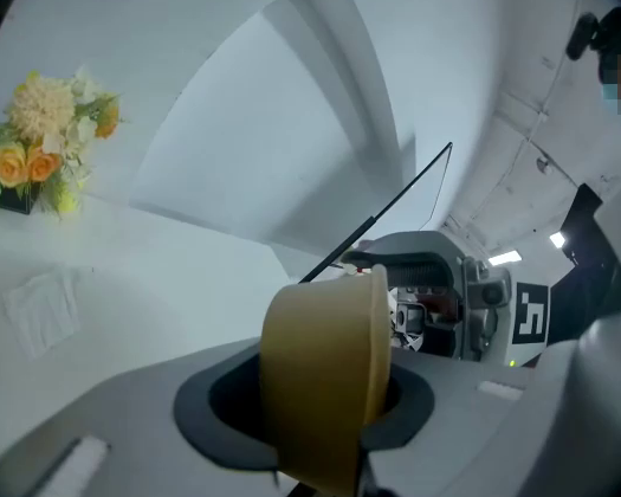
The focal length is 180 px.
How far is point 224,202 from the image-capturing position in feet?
2.133

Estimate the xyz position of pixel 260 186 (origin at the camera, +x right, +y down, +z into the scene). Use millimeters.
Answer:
(-203, -256, 692)

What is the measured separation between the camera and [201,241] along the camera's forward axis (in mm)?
438

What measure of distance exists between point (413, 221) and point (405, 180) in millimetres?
411

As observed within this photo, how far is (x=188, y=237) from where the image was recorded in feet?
1.336

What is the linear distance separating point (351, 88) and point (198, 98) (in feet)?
1.818

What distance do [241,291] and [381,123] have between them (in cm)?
86.6

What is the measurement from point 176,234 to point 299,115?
22.00 inches

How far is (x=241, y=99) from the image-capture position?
0.412 metres

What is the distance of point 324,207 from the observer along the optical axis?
1.044 metres

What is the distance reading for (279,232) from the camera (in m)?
0.989

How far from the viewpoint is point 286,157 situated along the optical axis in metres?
0.658

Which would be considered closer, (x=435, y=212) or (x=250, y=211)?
(x=250, y=211)

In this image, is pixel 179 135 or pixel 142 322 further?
pixel 179 135

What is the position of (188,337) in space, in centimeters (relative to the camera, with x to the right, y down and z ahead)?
(-21.9, 16.4, 26.3)

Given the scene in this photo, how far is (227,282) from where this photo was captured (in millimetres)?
426

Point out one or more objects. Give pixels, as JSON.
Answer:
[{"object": "container", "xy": [323, 385]}]

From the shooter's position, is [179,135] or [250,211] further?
[250,211]
